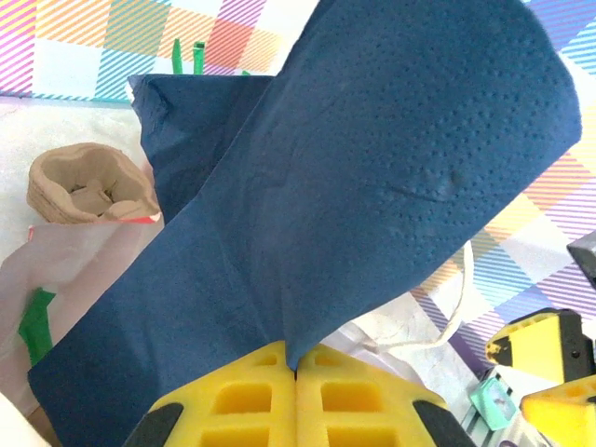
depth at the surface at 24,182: 437 mm
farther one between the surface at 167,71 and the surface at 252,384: the surface at 167,71
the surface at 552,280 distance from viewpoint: 605 mm
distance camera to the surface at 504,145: 61 mm
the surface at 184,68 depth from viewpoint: 676 mm
